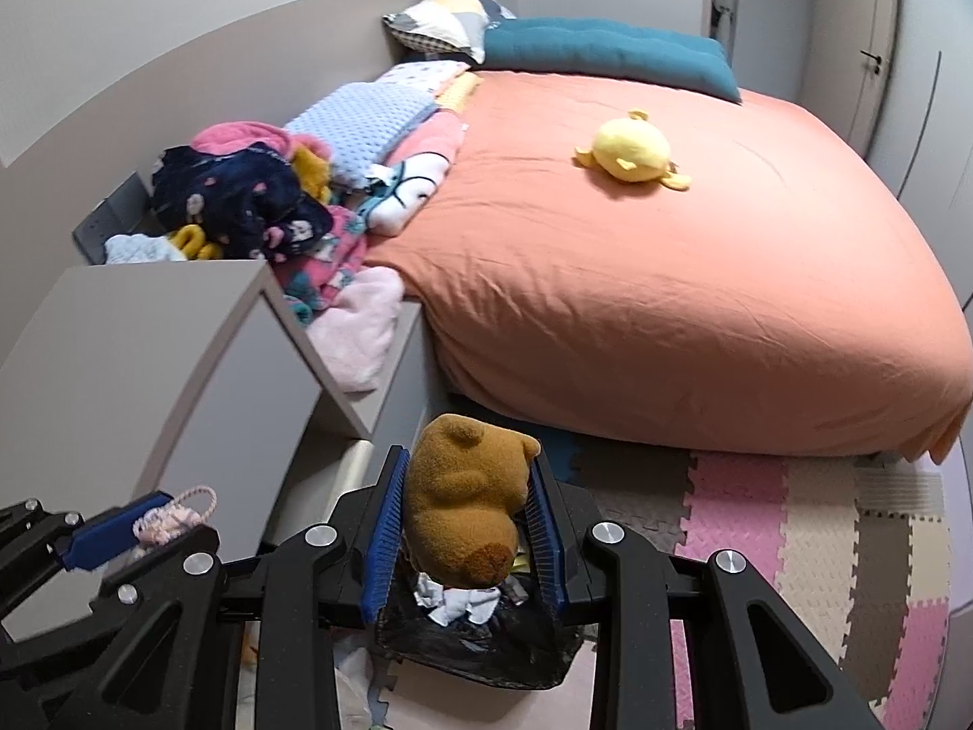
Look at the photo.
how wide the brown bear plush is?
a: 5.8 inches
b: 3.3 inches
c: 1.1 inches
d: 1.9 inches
c
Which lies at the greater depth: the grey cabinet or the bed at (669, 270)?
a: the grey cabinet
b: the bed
b
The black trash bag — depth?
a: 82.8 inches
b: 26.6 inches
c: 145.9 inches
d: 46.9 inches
b
